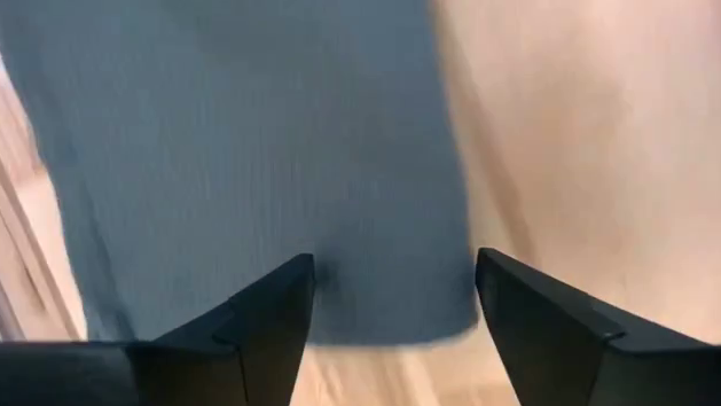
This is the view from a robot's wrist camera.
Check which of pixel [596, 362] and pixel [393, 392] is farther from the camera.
Pixel [393, 392]
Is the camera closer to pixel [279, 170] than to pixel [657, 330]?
No
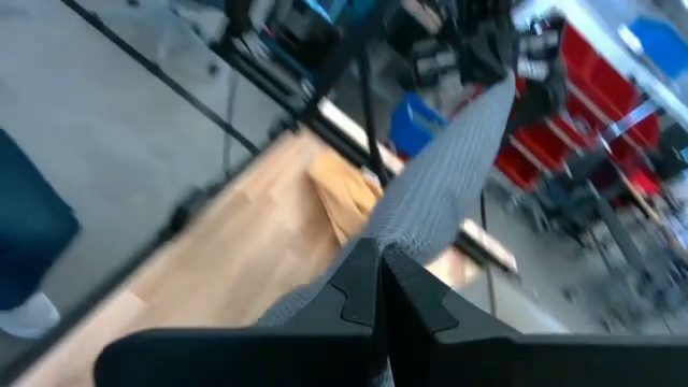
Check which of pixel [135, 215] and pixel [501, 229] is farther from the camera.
Pixel [501, 229]
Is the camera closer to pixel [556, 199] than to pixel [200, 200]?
No
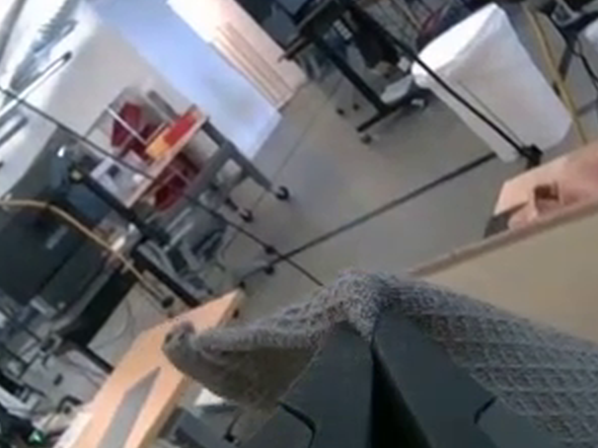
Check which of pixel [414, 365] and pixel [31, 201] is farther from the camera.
Pixel [31, 201]
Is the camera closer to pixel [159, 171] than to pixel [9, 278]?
No
